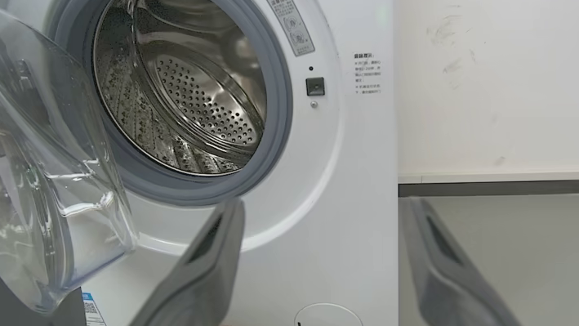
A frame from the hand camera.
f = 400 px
In camera coordinates, pixel (318, 56) has a depth of 48.1 cm.
Between pixel (576, 100) and pixel (370, 312), the more distant from the lens is pixel (576, 100).
The range from the camera to pixel (196, 113) is 97.4 cm.
The distance from the camera to pixel (425, 113) is 105.8 cm.
